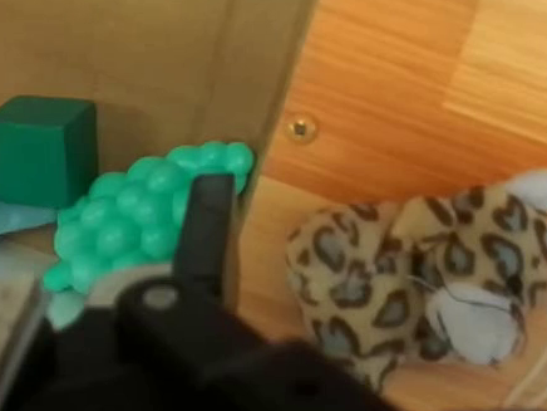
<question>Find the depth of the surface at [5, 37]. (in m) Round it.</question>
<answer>0.32 metres</answer>
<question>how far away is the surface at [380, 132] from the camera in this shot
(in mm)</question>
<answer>216 millimetres</answer>
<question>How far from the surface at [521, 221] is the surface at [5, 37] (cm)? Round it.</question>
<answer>20 centimetres</answer>
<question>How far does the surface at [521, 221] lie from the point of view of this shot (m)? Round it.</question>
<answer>0.20 metres</answer>
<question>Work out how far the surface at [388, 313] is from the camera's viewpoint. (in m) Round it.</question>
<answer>0.20 metres</answer>
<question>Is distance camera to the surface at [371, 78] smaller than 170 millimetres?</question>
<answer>No</answer>
